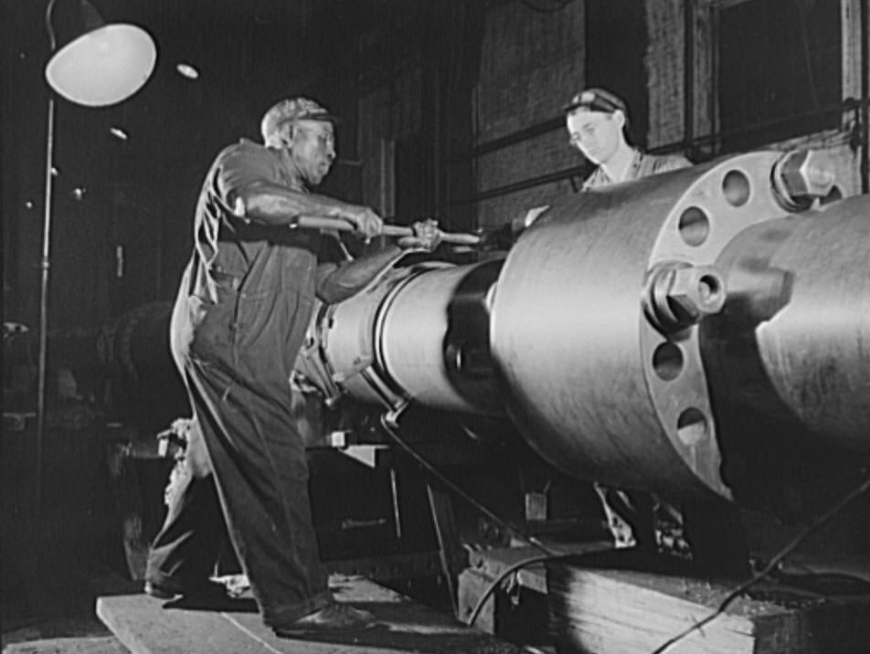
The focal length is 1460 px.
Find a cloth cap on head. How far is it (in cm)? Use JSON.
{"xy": [292, 114], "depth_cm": 468.1}
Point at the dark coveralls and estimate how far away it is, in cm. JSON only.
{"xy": [245, 396], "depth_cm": 457.7}
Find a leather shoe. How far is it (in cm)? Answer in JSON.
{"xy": [328, 621], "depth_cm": 458.7}
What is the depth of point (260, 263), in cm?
458.7
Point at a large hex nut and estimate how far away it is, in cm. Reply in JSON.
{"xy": [684, 295], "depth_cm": 345.9}
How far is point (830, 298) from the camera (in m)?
3.440
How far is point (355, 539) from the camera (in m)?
6.290
